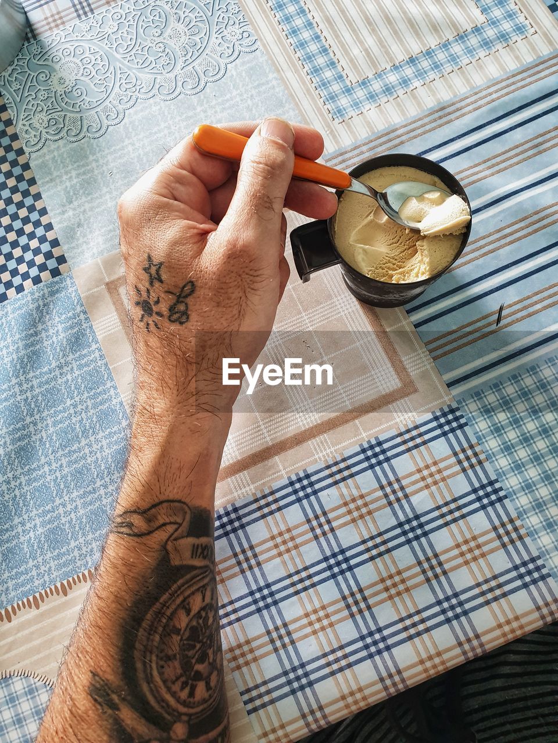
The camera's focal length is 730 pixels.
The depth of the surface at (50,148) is 46.5 cm.
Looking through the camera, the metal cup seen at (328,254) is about 37.3 cm away.
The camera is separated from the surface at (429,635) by 39.4 cm.
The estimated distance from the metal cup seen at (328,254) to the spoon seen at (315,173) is 4.4 cm.
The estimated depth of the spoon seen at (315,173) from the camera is 38.0 cm.
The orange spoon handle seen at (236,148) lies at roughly 37.9 cm from the camera.
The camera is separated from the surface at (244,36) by 46.5 cm.
